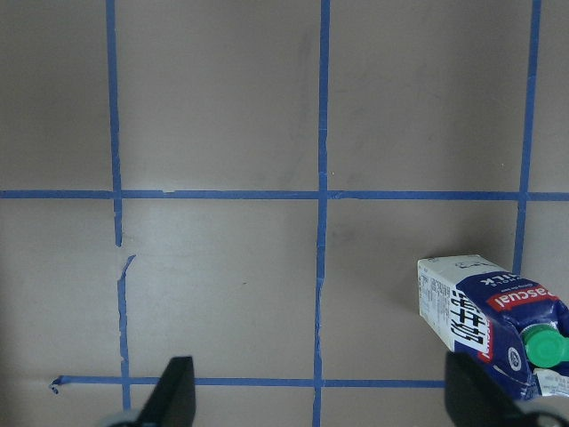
Point <5, 173> lies at roughly forty-nine centimetres from the camera.
A straight line from point <303, 222> to point <268, 376> would be twenty centimetres long.
Looking through the camera, point <250, 162> is about forty-eight centimetres away.
From point <153, 218> to point <144, 261> it is five centimetres.
Looking through the camera, point <153, 218> is about forty-nine centimetres away.
The camera sees point <268, 376> at a depth of fifty-two centimetres.
